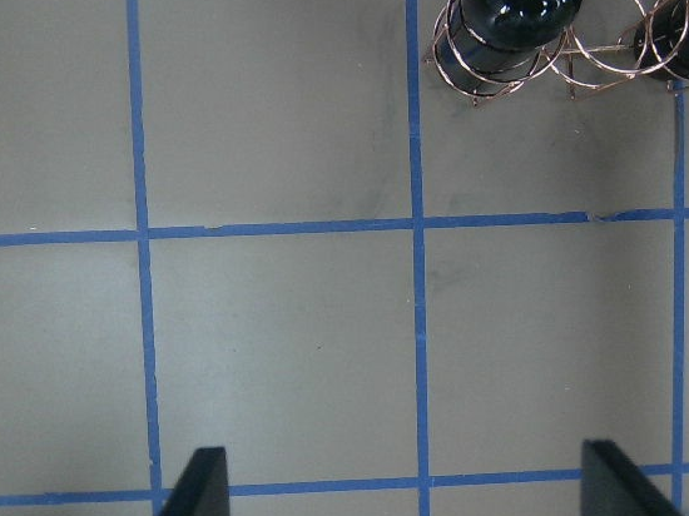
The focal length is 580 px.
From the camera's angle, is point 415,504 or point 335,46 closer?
point 335,46

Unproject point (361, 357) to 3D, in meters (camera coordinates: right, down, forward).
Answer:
(0.015, 0.090, 0.528)

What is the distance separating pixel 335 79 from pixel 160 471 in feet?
1.271

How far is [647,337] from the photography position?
52.6cm

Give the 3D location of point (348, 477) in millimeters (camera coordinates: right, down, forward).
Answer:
(4, 202, 540)

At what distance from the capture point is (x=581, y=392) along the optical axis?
0.531m

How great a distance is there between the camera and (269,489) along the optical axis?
1.777 ft

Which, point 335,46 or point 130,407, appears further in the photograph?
point 130,407

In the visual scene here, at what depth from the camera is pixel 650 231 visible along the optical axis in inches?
20.31

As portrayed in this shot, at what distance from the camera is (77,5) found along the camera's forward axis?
0.497 meters

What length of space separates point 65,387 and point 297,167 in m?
0.288

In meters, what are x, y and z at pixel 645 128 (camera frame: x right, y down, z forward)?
(0.270, -0.116, 0.506)

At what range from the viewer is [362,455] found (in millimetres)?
538

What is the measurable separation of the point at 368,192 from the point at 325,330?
0.130 meters

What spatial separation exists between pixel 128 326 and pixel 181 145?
0.551 ft

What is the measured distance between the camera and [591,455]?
139 mm

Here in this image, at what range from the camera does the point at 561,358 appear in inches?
20.79

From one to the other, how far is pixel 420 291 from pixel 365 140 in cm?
14.3

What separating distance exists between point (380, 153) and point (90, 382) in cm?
33.1

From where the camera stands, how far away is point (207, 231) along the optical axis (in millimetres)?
517
